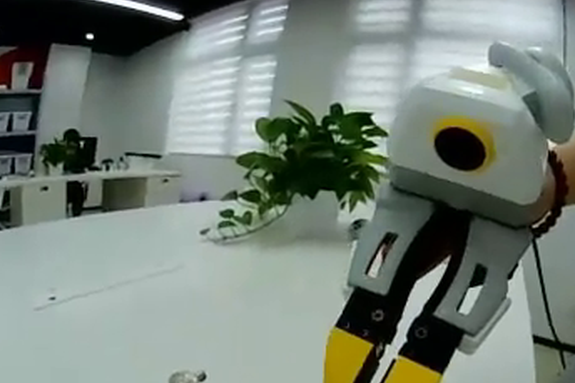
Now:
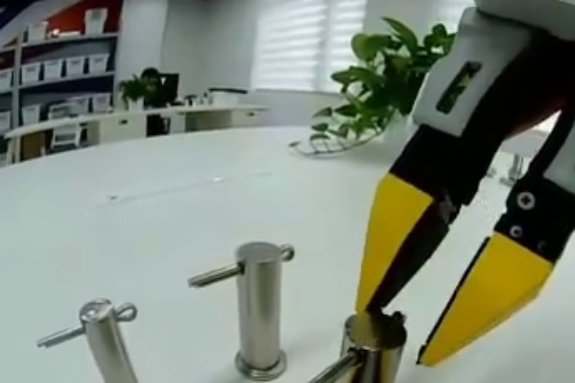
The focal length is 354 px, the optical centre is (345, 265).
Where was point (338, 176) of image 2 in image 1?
[245, 265]
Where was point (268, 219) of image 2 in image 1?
[185, 321]
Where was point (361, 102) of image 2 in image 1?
[264, 185]
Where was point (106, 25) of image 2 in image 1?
[30, 81]
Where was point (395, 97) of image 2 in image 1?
[295, 182]
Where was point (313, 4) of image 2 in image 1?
[226, 65]
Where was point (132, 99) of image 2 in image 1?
[53, 164]
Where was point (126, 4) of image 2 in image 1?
[51, 58]
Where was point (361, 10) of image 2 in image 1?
[272, 73]
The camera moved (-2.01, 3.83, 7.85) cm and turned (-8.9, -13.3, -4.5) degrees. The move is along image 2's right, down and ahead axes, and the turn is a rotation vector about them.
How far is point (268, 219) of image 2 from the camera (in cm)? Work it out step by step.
Same point in image 1: (185, 321)
Lens distortion: too large to triangulate
Depth ≈ 35.7 cm
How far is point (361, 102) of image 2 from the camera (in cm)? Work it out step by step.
Same point in image 1: (264, 185)
Lens distortion: too large to triangulate
Depth ≈ 75.2 cm
